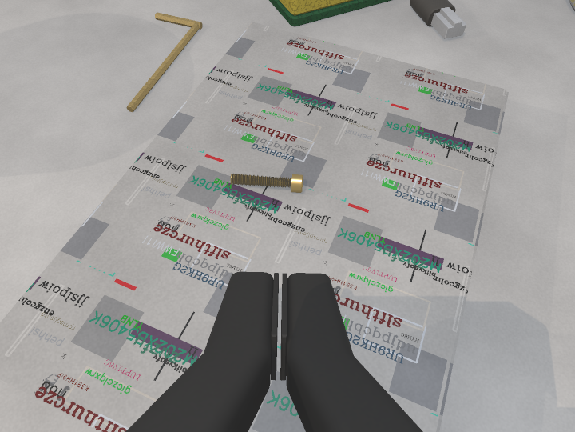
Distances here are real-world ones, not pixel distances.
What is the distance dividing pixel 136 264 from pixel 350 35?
0.18m

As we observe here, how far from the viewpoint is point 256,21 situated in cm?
25.0

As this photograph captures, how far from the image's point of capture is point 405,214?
0.15m

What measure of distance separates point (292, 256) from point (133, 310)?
0.162ft

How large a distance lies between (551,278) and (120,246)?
15.1cm

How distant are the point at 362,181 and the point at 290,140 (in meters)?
0.03

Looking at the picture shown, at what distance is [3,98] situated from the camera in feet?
0.69

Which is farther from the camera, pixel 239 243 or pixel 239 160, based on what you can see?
pixel 239 160

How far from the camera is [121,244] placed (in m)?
0.14

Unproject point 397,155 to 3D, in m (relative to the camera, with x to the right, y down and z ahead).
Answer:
(0.041, -0.022, 0.163)

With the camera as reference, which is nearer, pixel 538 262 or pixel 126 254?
pixel 126 254

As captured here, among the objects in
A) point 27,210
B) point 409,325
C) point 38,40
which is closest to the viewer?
point 409,325

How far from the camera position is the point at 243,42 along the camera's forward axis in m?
0.20

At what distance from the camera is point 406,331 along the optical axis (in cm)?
12.5

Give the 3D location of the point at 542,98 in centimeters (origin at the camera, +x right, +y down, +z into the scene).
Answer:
(12.6, -5.8, 21.7)

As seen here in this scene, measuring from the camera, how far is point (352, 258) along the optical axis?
0.14 meters

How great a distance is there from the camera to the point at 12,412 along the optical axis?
0.13 m
